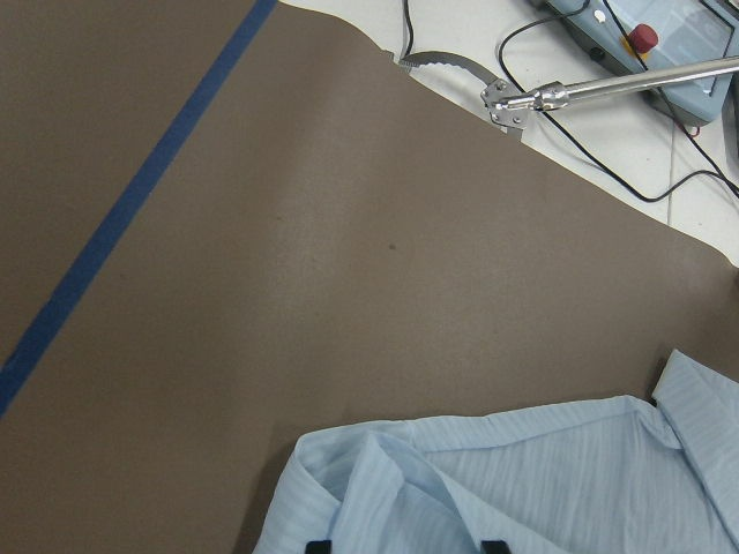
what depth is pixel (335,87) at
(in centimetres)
30.7 cm.
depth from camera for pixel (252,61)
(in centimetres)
29.2 cm.
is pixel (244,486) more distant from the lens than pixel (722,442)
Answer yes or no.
No.
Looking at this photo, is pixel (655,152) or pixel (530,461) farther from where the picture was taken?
Pixel (655,152).
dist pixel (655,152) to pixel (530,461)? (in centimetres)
44.4 cm.
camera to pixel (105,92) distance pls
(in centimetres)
25.4 cm.
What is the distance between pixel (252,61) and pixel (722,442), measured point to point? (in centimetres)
34.5 cm.
